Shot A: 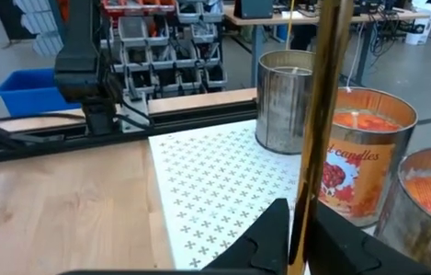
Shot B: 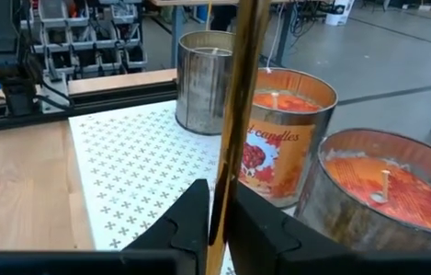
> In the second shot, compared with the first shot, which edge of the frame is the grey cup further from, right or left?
Right.
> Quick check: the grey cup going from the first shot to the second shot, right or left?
Left.
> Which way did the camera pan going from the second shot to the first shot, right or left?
Left.
